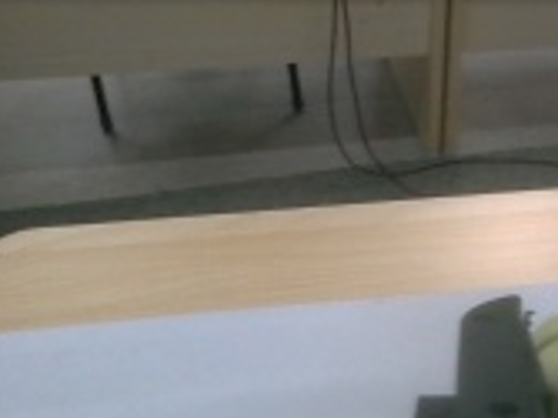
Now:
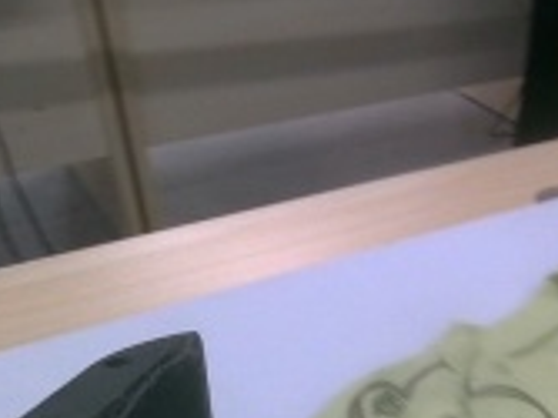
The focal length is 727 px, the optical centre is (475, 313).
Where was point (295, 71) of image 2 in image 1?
out of view
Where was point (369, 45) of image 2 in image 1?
out of view
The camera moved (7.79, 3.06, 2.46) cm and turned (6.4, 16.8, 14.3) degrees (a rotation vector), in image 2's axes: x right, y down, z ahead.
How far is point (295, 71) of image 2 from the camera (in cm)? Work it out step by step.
Match in image 1: out of view, so can't triangulate
Depth ~ 146.1 cm
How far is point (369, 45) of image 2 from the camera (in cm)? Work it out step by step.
Match in image 1: out of view, so can't triangulate
Depth ~ 152.8 cm
